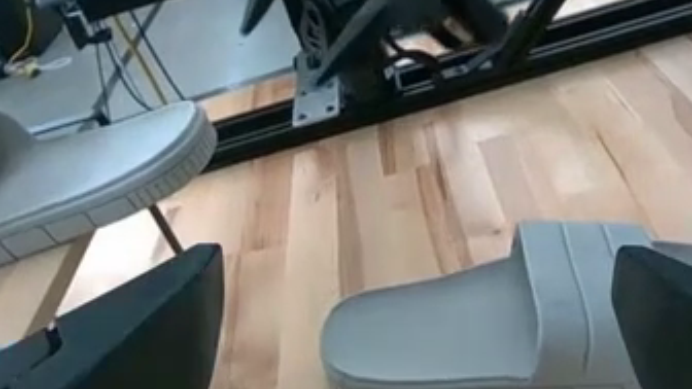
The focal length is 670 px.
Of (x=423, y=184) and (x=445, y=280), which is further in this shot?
(x=423, y=184)

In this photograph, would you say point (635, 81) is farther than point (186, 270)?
Yes

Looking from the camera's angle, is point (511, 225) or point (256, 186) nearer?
point (511, 225)

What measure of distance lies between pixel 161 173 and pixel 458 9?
182 mm

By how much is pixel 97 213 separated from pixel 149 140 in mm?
51

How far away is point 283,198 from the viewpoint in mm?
613

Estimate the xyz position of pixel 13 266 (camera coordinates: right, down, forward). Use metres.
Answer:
(-0.185, 0.040, 0.376)

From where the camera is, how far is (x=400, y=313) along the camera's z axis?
420mm

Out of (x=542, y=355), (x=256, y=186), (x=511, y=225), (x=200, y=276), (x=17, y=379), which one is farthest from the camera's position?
(x=256, y=186)

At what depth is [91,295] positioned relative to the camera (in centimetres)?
59.6

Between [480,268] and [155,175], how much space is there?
210mm

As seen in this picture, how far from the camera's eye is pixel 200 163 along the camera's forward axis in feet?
1.207

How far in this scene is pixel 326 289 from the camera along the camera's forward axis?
50.1 cm

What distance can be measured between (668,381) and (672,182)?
1.419 ft

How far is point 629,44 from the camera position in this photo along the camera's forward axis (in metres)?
0.629

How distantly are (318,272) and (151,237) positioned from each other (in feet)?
0.678

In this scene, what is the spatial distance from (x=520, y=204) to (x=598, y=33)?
23.9cm

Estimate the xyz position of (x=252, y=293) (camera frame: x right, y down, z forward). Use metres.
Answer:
(-0.072, 0.076, 0.523)

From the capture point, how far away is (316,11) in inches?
23.25

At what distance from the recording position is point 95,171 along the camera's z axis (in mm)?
373

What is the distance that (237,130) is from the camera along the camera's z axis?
715 mm

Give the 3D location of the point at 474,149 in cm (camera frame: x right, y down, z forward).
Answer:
(11.3, -4.0, 58.4)

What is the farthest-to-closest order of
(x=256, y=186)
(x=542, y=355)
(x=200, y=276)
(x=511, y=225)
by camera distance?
(x=256, y=186) → (x=511, y=225) → (x=542, y=355) → (x=200, y=276)
